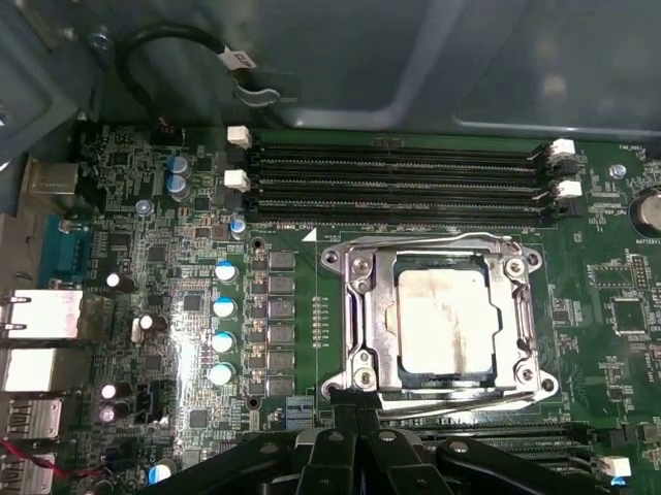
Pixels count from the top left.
How far would I have to move to get from the motherboard at x=186, y=309 to the cpu at x=446, y=320 in a straight line (millimeters)? No need to be exact.
Answer: 111
What's the depth to the spot at pixel x=42, y=327 (millimeters)? No need to be exact.
Answer: 138
I need the actual distance from the spot at pixel x=373, y=206 to the spot at pixel x=544, y=324, not the on-screen one. I need it in millimeters. No need to be exact.
Answer: 95
How far back from the lens is the motherboard at x=186, y=309 (millimeters)? No need to be exact.
Answer: 172
